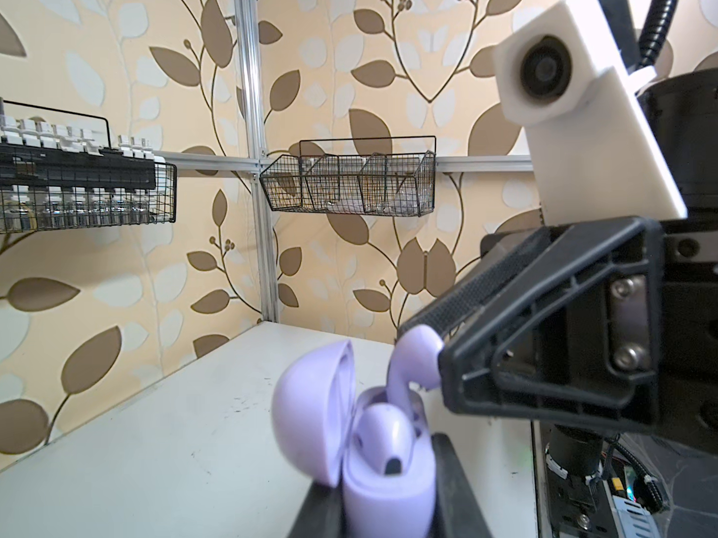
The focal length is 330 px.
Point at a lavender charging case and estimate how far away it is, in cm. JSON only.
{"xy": [387, 507], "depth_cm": 6.5}
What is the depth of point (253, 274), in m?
0.94
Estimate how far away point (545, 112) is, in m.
0.12
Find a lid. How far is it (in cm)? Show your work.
Position in the image: (313, 410)
Endpoints: (272, 399), (352, 415)
Apparent span = √((352 - 272)² + (415 - 399)²) = 82 px
Physical span ≈ 2.0 cm
Depth = focal length · physical span / apparent span = 330 · 2.0 / 82 = 8.0 cm
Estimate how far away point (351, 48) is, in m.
0.77
